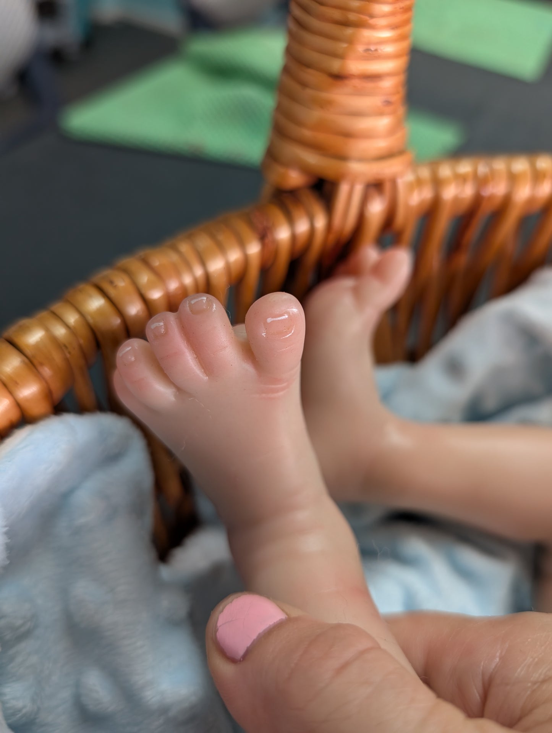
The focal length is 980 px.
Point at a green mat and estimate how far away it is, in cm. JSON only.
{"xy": [216, 102], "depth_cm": 112.3}
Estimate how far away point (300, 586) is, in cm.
43.6
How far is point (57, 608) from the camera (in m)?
0.445
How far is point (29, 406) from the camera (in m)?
0.421
